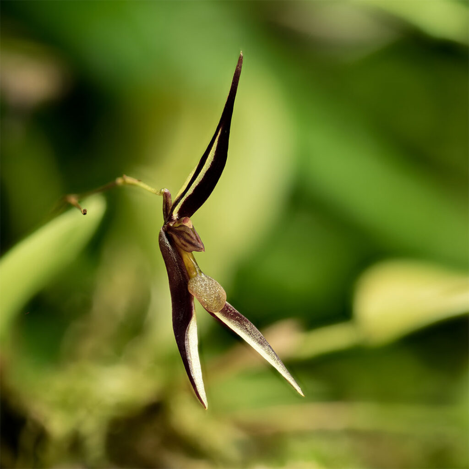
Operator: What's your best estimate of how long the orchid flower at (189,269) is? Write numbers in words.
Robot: two centimetres
